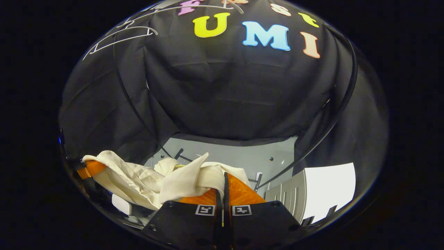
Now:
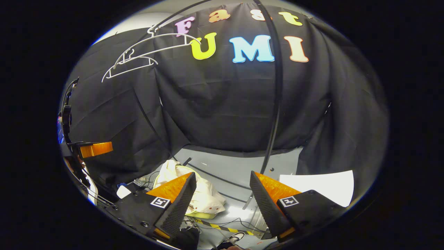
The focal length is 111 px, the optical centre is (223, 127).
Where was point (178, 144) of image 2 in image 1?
[166, 133]
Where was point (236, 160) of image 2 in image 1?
[232, 149]
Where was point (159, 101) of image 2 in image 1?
[145, 84]
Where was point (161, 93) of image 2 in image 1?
[148, 74]
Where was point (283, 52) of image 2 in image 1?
[297, 45]
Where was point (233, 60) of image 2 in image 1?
[244, 42]
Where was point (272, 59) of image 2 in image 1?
[287, 48]
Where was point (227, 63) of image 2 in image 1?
[235, 44]
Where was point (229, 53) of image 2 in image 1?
[240, 35]
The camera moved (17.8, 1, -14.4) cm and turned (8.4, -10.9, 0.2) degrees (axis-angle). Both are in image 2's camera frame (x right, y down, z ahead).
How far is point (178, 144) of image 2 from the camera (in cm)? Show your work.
Same point in image 1: (166, 133)
Lens distortion: too large to triangulate
Depth ≈ 138.9 cm
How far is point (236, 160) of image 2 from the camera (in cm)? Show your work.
Same point in image 1: (232, 149)
Lens distortion: too large to triangulate
Depth ≈ 127.4 cm
